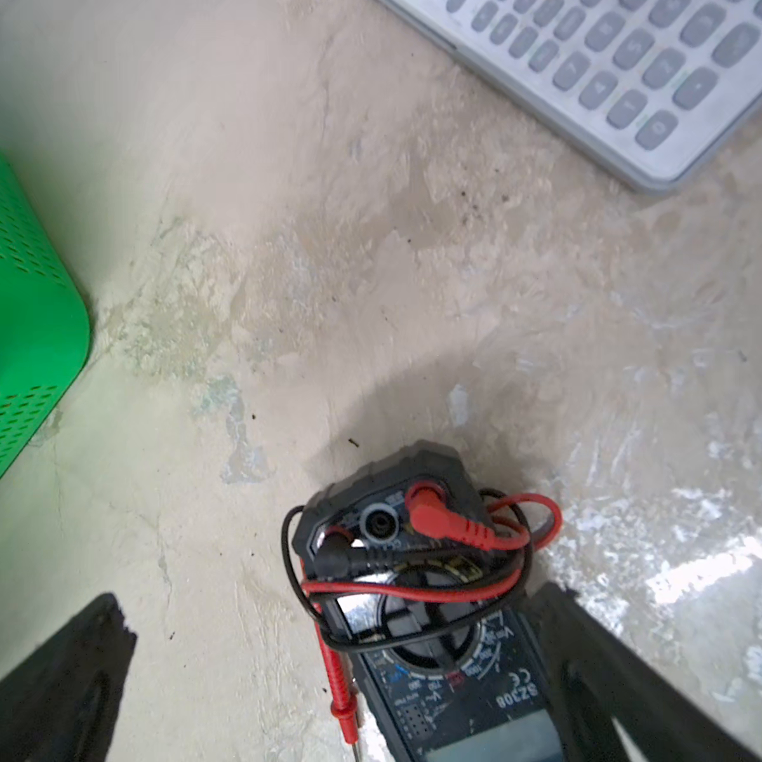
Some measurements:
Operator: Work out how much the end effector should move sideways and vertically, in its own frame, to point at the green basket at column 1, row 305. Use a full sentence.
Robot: The in-plane displacement from the gripper axis to the green basket at column 1, row 305 amounts to 6.4 inches left and 0.9 inches up.
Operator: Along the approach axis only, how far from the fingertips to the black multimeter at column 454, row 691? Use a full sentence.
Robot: Measured along the approach axis, the fingertips are short of the black multimeter at column 454, row 691 by 0.9 inches.
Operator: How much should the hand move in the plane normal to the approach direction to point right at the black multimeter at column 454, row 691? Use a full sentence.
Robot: The sideways and vertical offset from the gripper's axis to the black multimeter at column 454, row 691 is 1.6 inches right and 2.6 inches down.
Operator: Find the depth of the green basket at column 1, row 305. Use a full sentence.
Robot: The photo places the green basket at column 1, row 305 at a depth of 8.3 inches.
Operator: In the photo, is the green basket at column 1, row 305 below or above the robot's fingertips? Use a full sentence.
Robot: In the photo, the green basket at column 1, row 305 is above the robot's fingertips.
